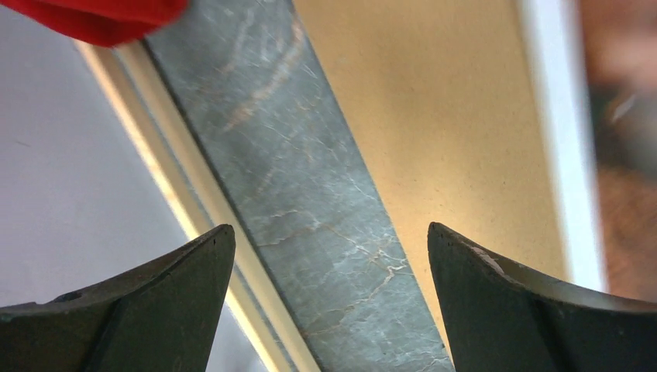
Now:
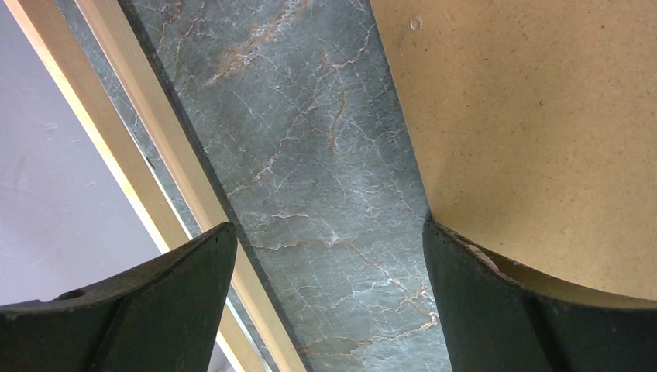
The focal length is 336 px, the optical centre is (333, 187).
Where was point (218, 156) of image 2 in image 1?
[231, 180]
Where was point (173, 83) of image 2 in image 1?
[201, 133]
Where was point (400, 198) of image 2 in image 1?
[353, 184]
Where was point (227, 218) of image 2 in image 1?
[237, 225]
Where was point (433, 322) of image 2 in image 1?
[391, 275]
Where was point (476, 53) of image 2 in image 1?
[376, 92]
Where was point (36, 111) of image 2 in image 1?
[93, 167]
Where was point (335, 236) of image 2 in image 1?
[316, 222]
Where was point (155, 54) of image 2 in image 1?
[187, 115]
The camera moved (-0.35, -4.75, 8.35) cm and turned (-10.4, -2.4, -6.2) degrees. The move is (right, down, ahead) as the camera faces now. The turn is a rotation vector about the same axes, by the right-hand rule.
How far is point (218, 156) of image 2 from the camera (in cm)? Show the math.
In image 1: (231, 180)
Lens distortion: small
Without the rotation = (231, 180) rotated by (10.4, 2.4, 6.2) degrees = (249, 108)
Shift in y = 108 - 156 = -48 px
Pixels from centre = 108 - 187 = -79 px
Depth = (focal length × move down - pixels from centre × move ahead) / shift = (336 × (-4.75) - (-79) × 8.35) / (-48) = (-1596 - (-659.65)) / (-48) = -936.35 / (-48) = 19.5 cm
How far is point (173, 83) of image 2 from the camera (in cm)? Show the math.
In image 1: (201, 133)
Lens distortion: small
Without the rotation = (201, 133) rotated by (10.4, 2.4, 6.2) degrees = (221, 55)
Shift in x = 221 - 173 = 48 px
Pixels from centre = 221 - 333 = -112 px
Depth = (focal length × move right - pixels from centre × move ahead) / shift = (336 × (-0.35) - (-112) × 8.35) / 48 = (-117.6 - (-935.2)) / 48 = 817.6 / 48 = 17.0 cm
